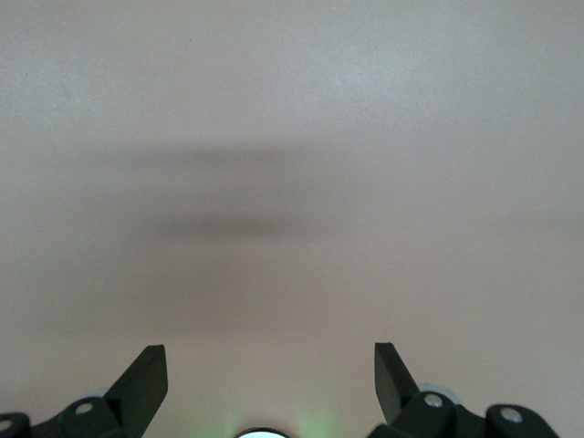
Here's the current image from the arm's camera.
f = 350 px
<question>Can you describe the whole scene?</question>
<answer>Most of the view is a plain greyish-beige surface with a few blurry, darker smudges of shadow or reflection. Black gripper parts come in from the bottom corners, and a bright, rounded shape with a dark rim shows between them. There is a faint green tint on the surface near that bright shape.</answer>
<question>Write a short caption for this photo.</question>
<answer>A gripper's dark fingers reach in over a plain, pale surface with soft shadows.</answer>
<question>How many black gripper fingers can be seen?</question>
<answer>Two black gripper fingers can be seen.</answer>
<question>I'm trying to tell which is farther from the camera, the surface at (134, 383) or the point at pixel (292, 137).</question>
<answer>the point at pixel (292, 137)</answer>
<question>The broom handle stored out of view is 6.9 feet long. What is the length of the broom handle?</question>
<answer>The broom handle is 6.9 feet long.</answer>
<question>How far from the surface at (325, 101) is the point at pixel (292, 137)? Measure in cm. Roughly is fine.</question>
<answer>7 cm</answer>
